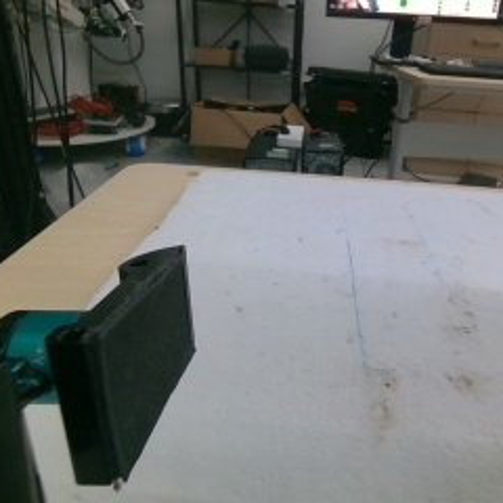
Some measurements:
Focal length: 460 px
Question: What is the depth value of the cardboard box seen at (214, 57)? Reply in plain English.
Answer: 289.0 cm from the camera.

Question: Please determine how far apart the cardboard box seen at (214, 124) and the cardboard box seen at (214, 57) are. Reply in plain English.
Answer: Roughly 65.4 cm.

